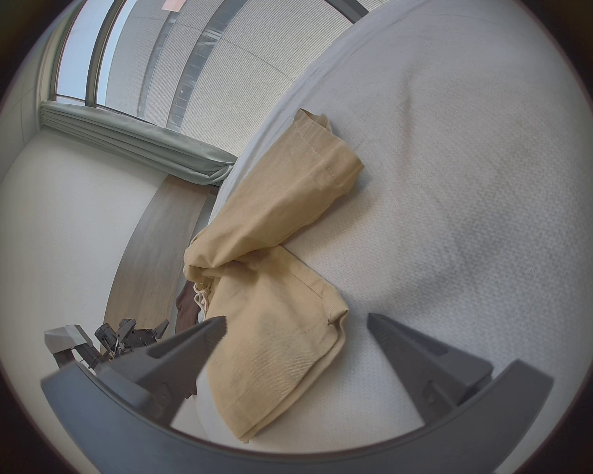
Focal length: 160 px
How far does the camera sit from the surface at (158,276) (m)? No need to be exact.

0.75 m

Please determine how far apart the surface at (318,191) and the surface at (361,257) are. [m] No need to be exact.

0.05 m

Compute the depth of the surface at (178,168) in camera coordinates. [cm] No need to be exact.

100 cm

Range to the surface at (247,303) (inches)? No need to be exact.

5 in

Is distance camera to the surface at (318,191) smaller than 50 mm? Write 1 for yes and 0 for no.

0

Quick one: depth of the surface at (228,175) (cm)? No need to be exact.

115 cm

